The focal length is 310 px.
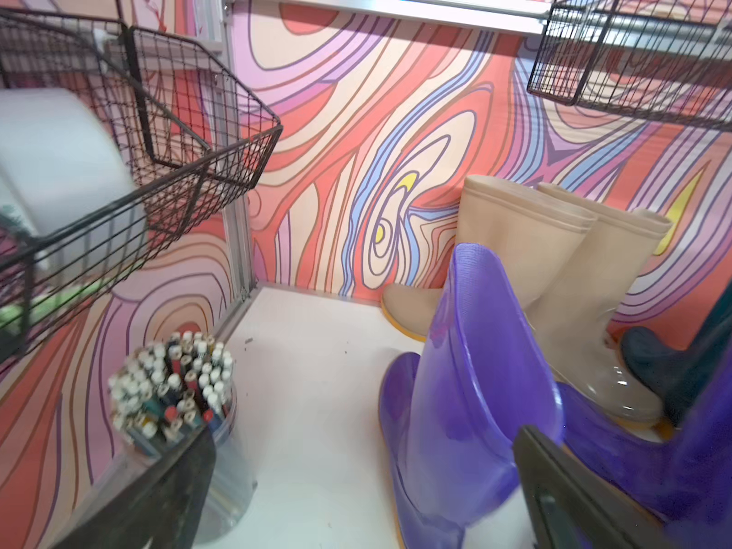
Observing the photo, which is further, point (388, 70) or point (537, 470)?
point (388, 70)

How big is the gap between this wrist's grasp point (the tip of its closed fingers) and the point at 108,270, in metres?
0.18

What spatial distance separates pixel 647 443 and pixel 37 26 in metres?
0.67

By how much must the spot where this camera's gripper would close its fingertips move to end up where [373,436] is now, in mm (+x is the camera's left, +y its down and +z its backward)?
(-10, 148, -307)

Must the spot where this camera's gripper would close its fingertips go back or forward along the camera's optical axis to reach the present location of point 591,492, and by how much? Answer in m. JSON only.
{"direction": "back", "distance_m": 0.027}

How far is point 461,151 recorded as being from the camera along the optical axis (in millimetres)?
495

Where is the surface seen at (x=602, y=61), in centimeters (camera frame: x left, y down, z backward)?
(-32.3, -27.2, -41.8)

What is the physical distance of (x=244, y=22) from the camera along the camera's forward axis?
42.8cm

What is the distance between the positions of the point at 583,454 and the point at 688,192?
41.8cm

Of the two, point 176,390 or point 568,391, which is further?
point 568,391

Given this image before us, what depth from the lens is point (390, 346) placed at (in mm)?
530

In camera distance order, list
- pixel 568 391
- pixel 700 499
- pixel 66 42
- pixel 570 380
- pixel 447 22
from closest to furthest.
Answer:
pixel 66 42, pixel 700 499, pixel 447 22, pixel 568 391, pixel 570 380

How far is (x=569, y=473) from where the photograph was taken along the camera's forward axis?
0.243 ft

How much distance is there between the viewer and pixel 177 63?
0.36 m

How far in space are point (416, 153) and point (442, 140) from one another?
0.144 ft

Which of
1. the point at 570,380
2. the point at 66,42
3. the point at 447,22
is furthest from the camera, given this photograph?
the point at 570,380

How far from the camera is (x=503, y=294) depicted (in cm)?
23.1

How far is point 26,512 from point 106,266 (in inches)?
11.97

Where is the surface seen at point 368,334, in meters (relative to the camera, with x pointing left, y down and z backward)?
(-0.004, 0.100, -0.548)

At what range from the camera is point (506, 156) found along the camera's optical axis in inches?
19.38

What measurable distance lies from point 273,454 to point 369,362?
187 millimetres

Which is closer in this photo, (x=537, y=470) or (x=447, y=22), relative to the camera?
(x=537, y=470)

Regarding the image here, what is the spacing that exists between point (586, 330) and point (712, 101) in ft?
1.12

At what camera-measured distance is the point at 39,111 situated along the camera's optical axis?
0.14m

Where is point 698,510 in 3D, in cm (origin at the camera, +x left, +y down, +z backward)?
(-30.0, 19.9, -28.2)

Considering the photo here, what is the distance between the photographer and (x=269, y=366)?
0.47 m

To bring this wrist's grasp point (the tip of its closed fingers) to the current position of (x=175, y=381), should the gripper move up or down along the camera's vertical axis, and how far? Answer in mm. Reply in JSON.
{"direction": "down", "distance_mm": 21}
